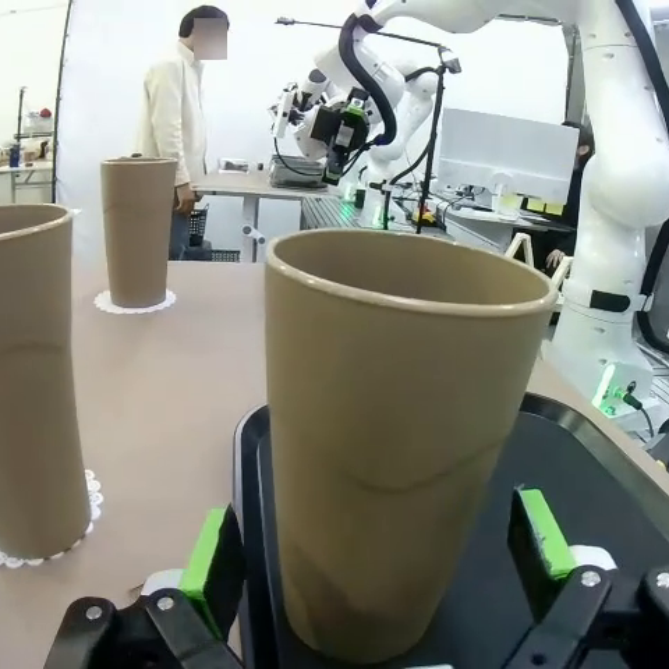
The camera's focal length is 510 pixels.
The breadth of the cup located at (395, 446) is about 7cm.
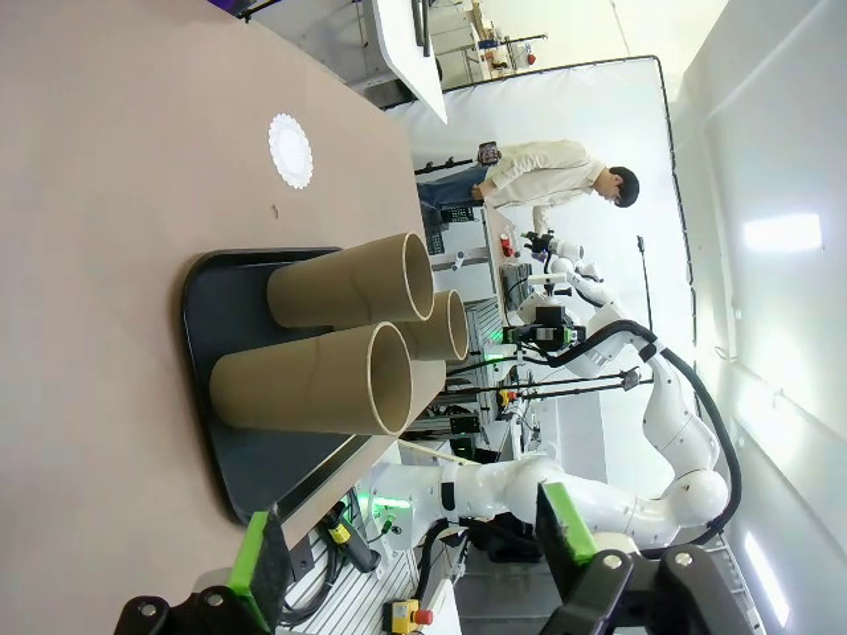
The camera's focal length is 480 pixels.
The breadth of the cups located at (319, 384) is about 7cm.
